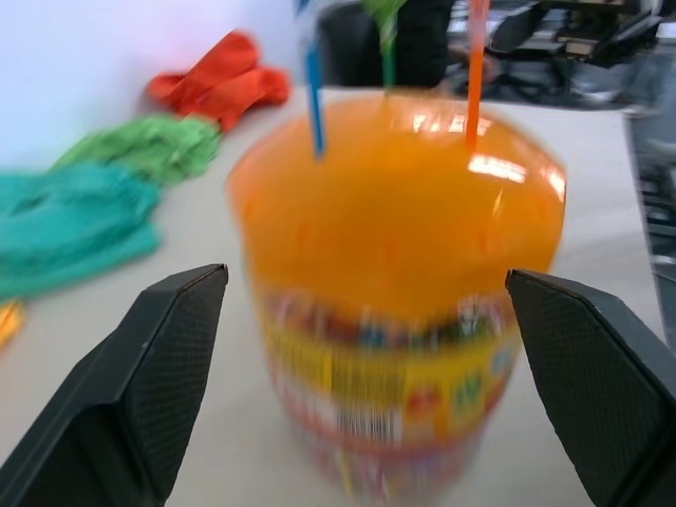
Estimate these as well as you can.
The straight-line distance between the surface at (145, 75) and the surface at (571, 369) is 77.1 cm.
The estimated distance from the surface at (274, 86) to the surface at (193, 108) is 15.2 cm.
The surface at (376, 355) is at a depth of 13.6 cm.
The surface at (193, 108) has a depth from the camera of 73.1 cm.
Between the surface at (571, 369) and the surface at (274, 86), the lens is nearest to the surface at (571, 369).
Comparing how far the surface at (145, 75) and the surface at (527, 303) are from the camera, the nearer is the surface at (527, 303).
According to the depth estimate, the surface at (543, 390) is 8.4 cm from the camera.
